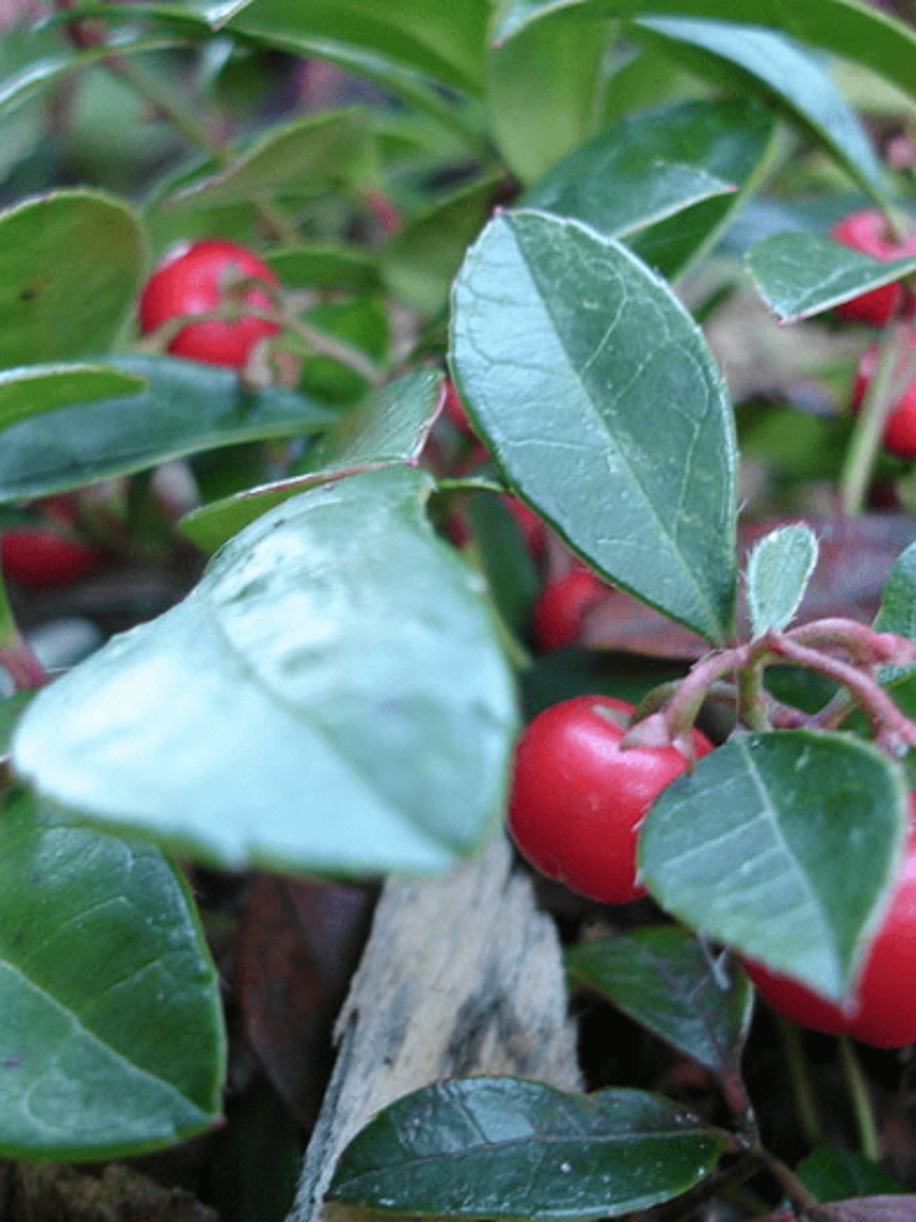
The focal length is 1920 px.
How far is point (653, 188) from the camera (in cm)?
12.5
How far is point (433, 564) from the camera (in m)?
0.08
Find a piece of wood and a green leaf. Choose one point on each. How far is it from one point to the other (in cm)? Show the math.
Piece of wood: at (442, 1003), depth ≈ 12.2 cm
Green leaf: at (300, 697), depth ≈ 7.6 cm
Offset in the image plane ≈ 2.2 cm
Depth offset = 12.2 − 7.6 = 4.6 cm
Total distance = √(offset in the image plane² + depth offset²) = √(2.2² + 4.6²) = 5.1 cm
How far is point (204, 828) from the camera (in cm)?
7.1
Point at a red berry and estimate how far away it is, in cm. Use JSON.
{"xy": [587, 795], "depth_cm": 9.8}
